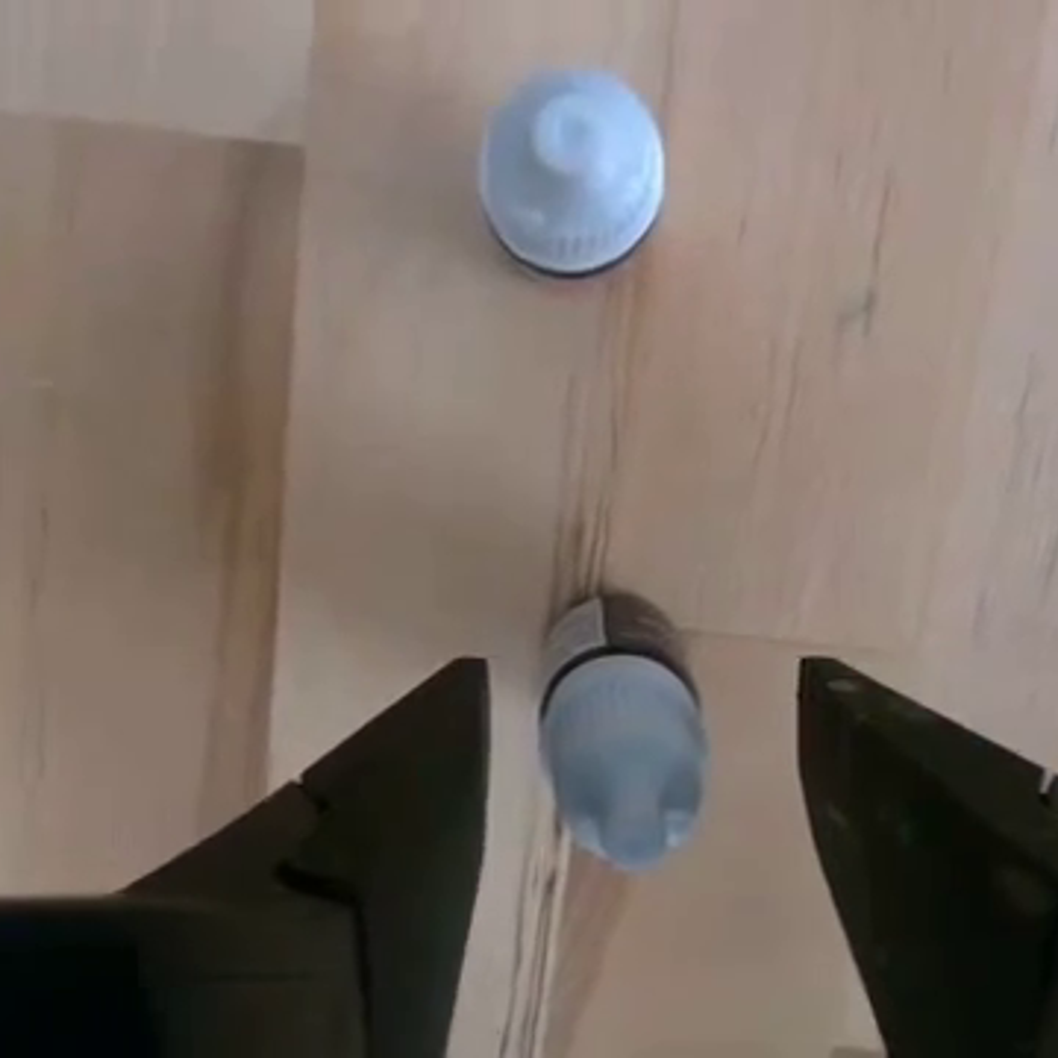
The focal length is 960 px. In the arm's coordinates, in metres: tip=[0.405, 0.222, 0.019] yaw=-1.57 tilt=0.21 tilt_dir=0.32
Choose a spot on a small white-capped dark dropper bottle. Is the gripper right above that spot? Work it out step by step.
Small white-capped dark dropper bottle: pixel (621, 721)
Spot straight below the gripper: (653, 693)
Gap right in the image ≈ -0.003 m
Gap up in the image ≈ 0.002 m
Image right, in the arm's axes = (cos(yaw), sin(yaw)) = (cos(-1.57), sin(-1.57)) = (0.001, -1.000)
Image up, in the arm's axes = (-sin(yaw), cos(yaw)) = (1.000, 0.001)
Move = gap right · image right + gap up · image up = -0.003 · (0.001, -1.000) + 0.002 · (1.000, 0.001) = (0.002, 0.003) m
Goal = tip + move = (0.405, 0.222) + (0.002, 0.003) = (0.407, 0.225) m
Distance to move = √(0.002² + 0.003²) = 0.004 m
Lined up (within 0.02 m)? 0.004 < 0.02, so yes
